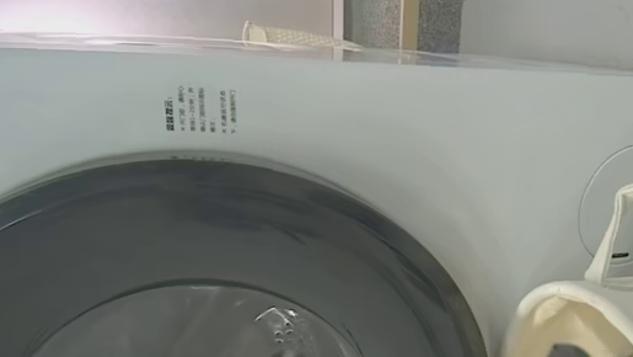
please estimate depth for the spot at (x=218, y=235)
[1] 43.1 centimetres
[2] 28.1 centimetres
1
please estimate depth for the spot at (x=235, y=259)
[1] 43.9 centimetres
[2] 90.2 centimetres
1
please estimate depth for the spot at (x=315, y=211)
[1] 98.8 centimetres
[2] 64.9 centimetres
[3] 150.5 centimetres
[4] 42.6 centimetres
4
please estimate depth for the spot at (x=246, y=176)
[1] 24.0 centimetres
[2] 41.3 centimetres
2
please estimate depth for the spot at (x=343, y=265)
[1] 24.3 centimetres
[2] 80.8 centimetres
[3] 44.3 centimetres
3
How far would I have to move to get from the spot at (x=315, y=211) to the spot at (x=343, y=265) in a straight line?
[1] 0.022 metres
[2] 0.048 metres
2
